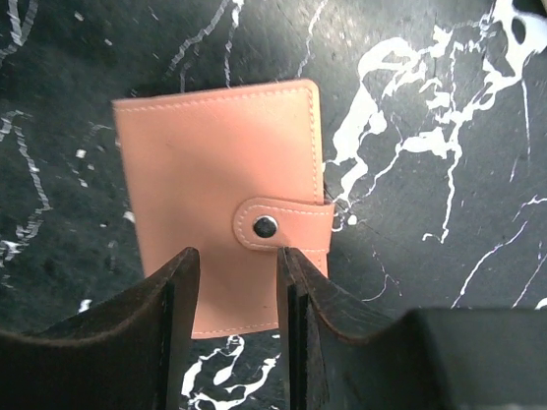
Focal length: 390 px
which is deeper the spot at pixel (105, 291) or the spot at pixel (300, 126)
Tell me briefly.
The spot at pixel (105, 291), by depth.
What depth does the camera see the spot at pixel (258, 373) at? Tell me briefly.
Its depth is about 20.6 centimetres.
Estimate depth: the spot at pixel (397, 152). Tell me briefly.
16.3 centimetres.
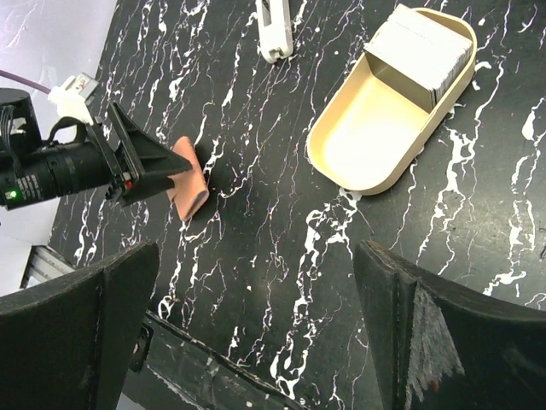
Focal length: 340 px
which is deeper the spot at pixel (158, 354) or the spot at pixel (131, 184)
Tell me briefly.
The spot at pixel (158, 354), by depth.
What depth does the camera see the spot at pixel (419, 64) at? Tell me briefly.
Its depth is about 30.4 centimetres.
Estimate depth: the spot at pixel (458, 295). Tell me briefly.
8.2 centimetres.
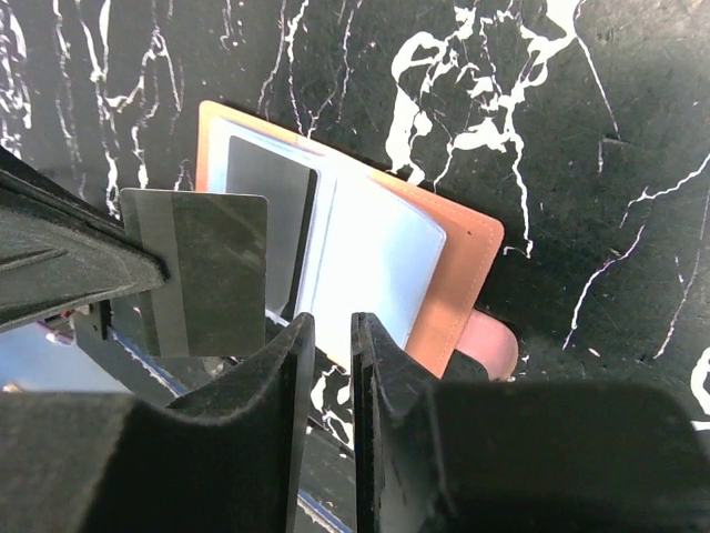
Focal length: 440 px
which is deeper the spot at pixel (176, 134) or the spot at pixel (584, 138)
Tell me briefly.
The spot at pixel (176, 134), by depth.
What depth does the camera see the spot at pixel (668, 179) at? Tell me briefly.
Its depth is about 13.2 centimetres.
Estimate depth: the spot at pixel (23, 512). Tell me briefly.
2.7 centimetres.
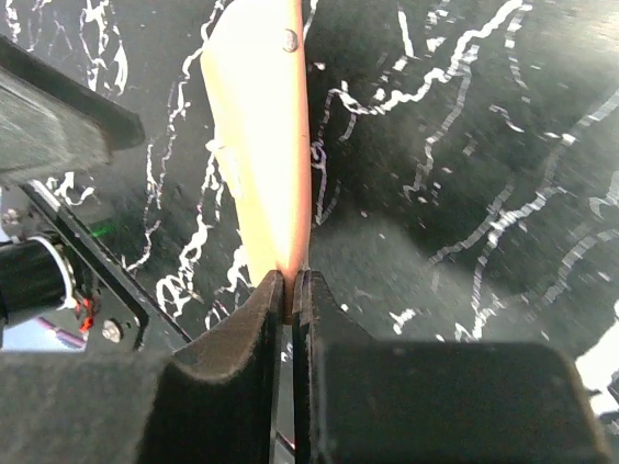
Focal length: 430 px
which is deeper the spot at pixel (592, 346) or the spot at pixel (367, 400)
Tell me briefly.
The spot at pixel (592, 346), by depth.
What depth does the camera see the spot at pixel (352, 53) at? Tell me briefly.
Its depth is about 18.5 centimetres.
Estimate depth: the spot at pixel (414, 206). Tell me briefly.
18.9 centimetres.
